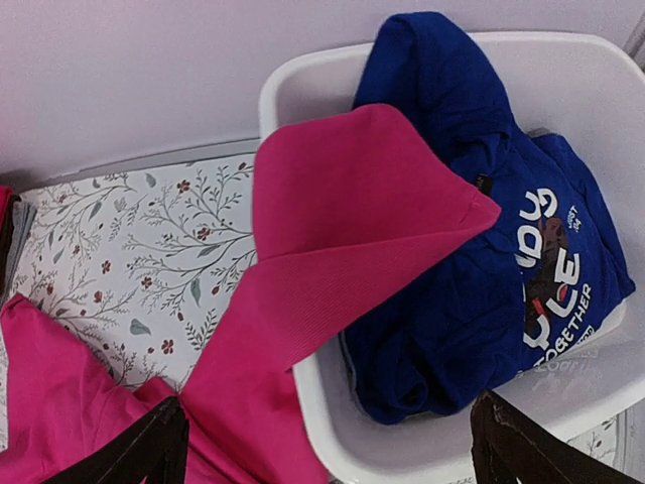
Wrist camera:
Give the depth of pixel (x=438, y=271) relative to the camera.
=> 26.8 centimetres
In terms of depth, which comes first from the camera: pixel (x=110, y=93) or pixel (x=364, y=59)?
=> pixel (x=364, y=59)
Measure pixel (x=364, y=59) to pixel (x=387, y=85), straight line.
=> 2.5 centimetres
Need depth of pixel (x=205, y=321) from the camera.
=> 34.1 centimetres
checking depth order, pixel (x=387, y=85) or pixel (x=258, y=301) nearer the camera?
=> pixel (x=258, y=301)
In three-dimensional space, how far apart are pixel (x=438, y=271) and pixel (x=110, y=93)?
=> 39.4 centimetres
